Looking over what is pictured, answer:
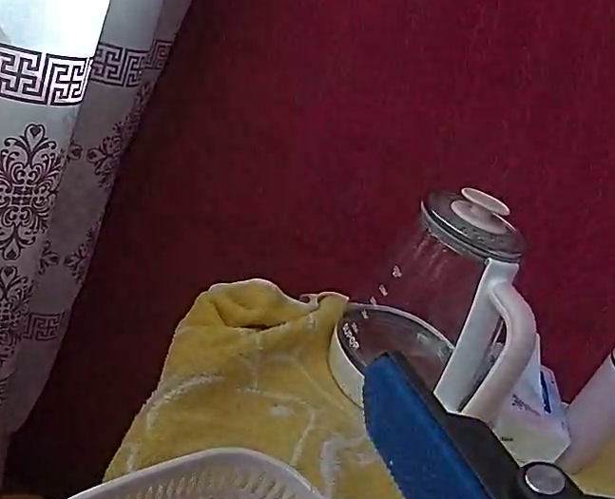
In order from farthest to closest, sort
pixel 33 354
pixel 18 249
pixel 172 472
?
pixel 33 354 > pixel 18 249 > pixel 172 472

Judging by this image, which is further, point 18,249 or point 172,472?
point 18,249

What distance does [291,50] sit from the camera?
90.0cm

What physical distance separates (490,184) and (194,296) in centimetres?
52.7

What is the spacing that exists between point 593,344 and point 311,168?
0.592 meters

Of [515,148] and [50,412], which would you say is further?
[50,412]

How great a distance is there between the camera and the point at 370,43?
2.928ft

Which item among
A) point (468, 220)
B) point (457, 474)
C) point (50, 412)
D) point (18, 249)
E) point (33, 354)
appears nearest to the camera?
point (457, 474)

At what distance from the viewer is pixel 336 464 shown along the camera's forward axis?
16.79 inches

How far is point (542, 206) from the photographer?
3.005 ft

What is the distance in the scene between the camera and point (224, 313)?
20.96 inches

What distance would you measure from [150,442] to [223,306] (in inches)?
7.64

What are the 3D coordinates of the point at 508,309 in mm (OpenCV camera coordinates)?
(163, 49, 448)

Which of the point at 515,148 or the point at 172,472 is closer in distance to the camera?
the point at 172,472

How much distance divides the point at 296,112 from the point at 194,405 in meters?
0.604

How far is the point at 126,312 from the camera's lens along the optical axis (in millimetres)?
995

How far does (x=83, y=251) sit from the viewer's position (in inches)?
30.50

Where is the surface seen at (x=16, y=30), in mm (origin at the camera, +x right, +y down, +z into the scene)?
(-250, -195, 443)

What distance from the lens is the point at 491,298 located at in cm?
46.3

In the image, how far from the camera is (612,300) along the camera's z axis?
0.931 m

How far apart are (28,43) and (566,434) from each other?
0.647 m

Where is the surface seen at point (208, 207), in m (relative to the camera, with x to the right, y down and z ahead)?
(-0.162, -0.069, 0.949)

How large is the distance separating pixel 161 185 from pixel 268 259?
21.8 centimetres
